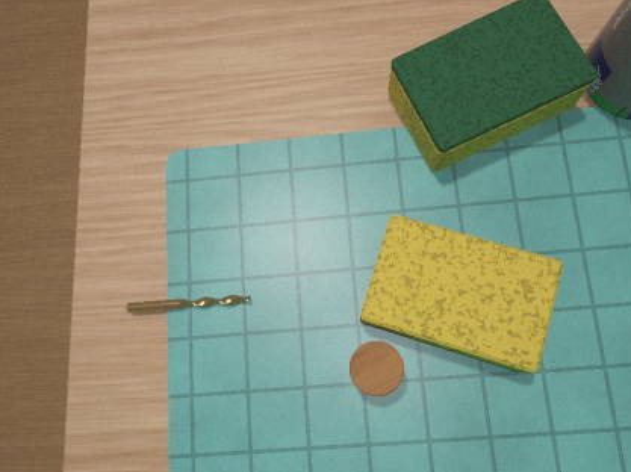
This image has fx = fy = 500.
(1) delta depth the point at (159,9) vs the sponge near (462,294) in cm?
Solution: 10 cm
(2) Based on this photo, what's the distance between the sponge near (462,294) and the cylinder near (376,368) in cm?
Solution: 6 cm
(3) By what amount is the point at (413,164) deeper than the point at (537,363) in cm?
Solution: 6 cm
(4) How far away from the viewer does the cylinder near (376,368) sit in cm?
Solution: 28 cm
(5) Say the depth of the point at (500,227). Use cm.
Solution: 32 cm
(6) the point at (486,247) further than 20 cm from cam
Solution: yes
